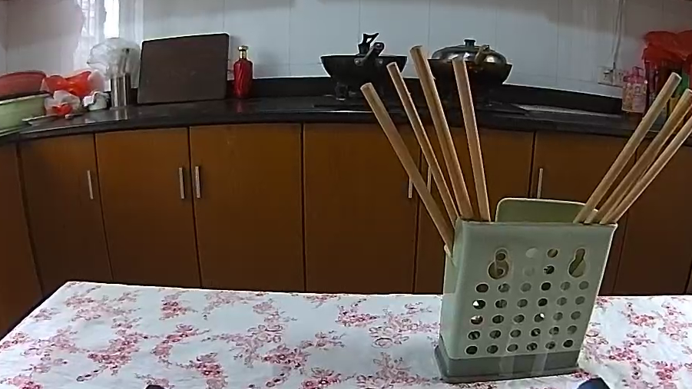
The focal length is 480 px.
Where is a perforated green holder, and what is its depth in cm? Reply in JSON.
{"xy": [524, 276], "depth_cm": 35.5}
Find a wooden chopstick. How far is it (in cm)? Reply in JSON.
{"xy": [425, 193], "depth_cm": 33.3}
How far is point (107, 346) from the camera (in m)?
0.401
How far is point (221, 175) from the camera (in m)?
1.495
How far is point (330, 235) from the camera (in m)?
1.585
